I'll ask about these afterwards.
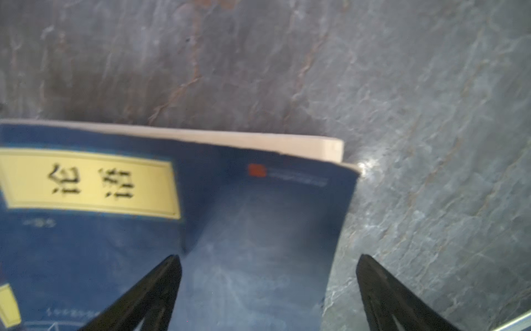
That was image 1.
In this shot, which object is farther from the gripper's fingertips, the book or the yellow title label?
The yellow title label.
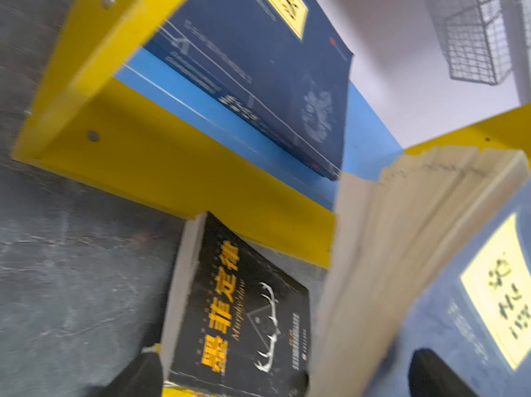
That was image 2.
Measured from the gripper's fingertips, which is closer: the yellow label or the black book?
The yellow label.
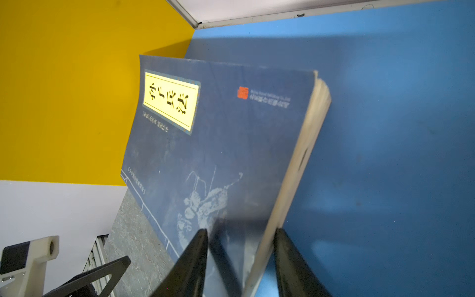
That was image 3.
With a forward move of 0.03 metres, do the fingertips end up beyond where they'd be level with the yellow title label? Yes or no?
No.
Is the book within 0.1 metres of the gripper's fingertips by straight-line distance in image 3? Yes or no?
Yes.
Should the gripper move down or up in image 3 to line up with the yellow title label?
Up.
